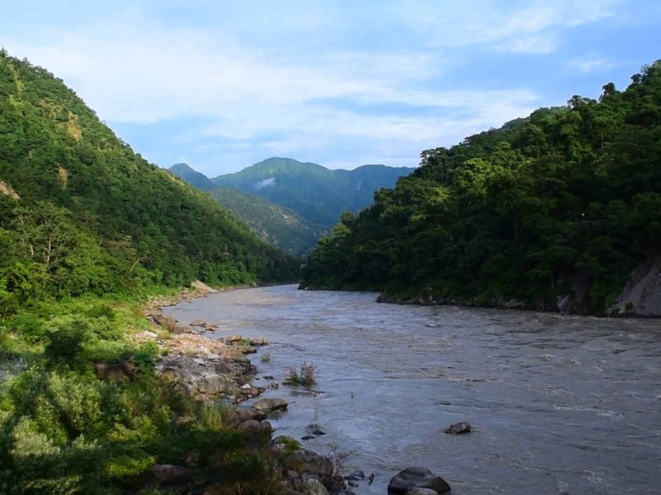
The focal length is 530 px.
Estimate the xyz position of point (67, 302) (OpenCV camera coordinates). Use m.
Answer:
(-18.12, 3.78, 35.73)

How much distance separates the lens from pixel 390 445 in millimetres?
11689

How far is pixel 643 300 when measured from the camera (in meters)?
32.0

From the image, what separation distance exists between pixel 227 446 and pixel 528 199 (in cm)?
4140

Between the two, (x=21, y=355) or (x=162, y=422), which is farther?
(x=21, y=355)

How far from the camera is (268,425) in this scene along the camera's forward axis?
458 inches

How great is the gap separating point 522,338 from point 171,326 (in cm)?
2022

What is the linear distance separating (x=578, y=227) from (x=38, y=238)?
40.5 metres

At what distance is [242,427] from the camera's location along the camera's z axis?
1127 centimetres

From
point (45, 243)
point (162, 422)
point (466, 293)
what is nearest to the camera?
point (162, 422)

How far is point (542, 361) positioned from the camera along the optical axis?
19818 millimetres

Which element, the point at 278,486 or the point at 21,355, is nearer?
the point at 278,486

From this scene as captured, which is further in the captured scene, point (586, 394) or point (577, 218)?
point (577, 218)

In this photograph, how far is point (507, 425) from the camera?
12654 millimetres

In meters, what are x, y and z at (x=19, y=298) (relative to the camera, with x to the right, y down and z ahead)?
(-15.23, 2.48, 25.26)

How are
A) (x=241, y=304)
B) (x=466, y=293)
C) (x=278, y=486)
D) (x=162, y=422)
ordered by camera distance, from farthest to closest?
(x=241, y=304), (x=466, y=293), (x=162, y=422), (x=278, y=486)

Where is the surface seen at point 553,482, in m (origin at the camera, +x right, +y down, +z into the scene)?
(3.83, 4.07, 9.39)

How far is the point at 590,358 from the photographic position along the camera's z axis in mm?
19881

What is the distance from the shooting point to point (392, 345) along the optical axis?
25302 millimetres

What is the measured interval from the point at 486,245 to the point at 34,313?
37.7m

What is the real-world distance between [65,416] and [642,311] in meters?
31.7

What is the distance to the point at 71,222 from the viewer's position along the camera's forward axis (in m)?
56.1

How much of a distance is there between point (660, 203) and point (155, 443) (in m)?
34.7
